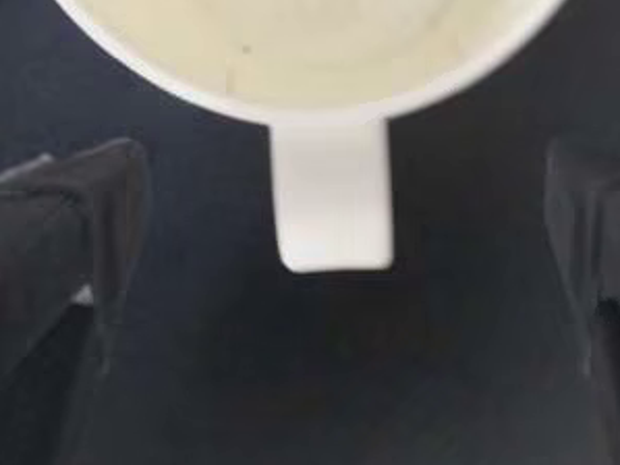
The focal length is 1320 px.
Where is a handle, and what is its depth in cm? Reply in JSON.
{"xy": [328, 169], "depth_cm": 17.8}
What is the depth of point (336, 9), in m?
0.248
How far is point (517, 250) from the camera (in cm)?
24.8
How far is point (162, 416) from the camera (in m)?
0.249
